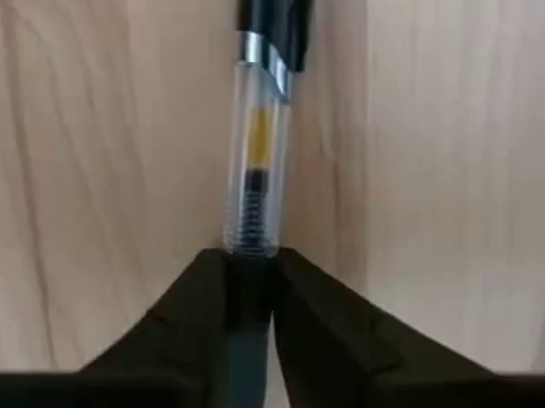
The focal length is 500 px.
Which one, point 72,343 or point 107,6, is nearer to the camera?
point 107,6

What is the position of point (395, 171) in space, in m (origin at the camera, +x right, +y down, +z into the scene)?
(0.022, -0.006, 0.094)

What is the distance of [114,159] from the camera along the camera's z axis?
0.290ft

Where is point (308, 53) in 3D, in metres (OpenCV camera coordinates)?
(0.006, -0.026, 0.086)

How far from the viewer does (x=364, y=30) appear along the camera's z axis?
0.280ft

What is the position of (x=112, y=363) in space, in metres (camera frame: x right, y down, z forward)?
(-0.019, 0.019, 0.058)

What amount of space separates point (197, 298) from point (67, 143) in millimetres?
37

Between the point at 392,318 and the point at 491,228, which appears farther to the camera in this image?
the point at 491,228

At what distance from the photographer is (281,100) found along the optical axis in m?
0.086

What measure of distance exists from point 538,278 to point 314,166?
0.049 metres

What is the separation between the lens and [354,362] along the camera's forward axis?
0.209ft

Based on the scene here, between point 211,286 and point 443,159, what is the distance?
0.154 feet

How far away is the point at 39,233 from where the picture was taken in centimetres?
9.2

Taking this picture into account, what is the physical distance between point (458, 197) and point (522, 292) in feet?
0.079

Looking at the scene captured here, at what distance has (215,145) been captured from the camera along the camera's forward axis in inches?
3.52

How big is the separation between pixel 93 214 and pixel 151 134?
0.77 inches

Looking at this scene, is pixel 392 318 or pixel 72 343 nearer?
pixel 392 318

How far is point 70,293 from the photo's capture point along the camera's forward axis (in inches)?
3.80

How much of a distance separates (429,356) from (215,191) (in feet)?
0.148

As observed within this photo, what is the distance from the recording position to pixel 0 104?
83 mm

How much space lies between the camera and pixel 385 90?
8.9 centimetres
